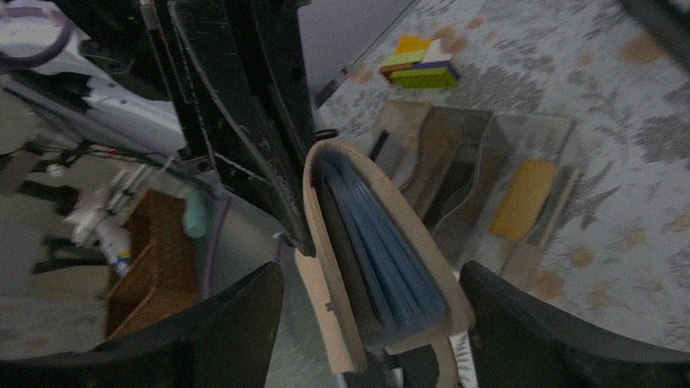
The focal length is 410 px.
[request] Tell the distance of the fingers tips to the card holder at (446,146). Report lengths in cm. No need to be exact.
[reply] 37 centimeters
